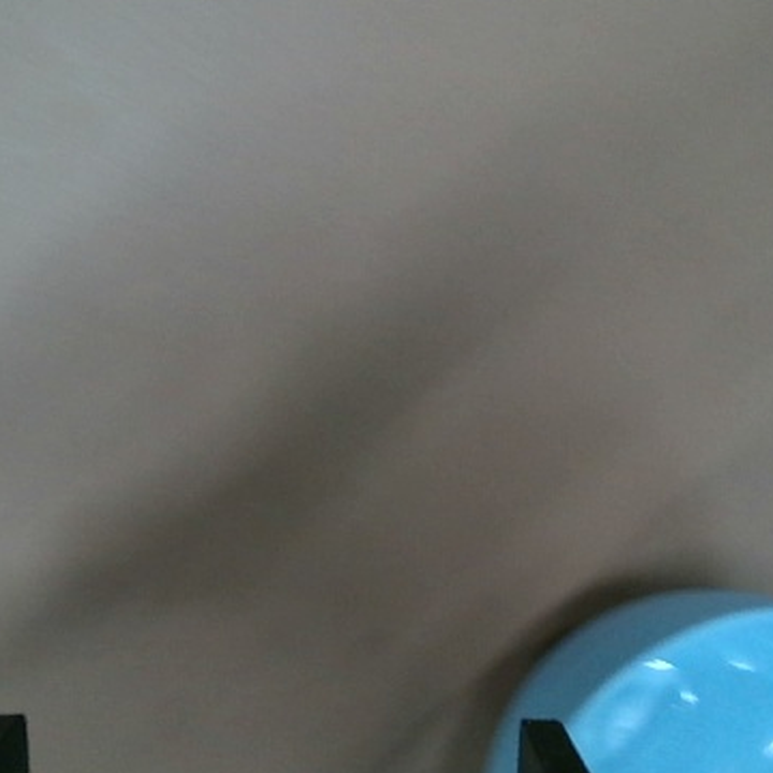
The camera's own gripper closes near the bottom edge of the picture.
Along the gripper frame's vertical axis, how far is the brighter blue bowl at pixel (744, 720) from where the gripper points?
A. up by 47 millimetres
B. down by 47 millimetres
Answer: B. down by 47 millimetres
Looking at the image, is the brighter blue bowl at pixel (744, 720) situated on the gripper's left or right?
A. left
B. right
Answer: B. right
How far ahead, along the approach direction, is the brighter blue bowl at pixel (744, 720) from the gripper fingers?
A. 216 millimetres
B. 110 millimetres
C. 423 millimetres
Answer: B. 110 millimetres
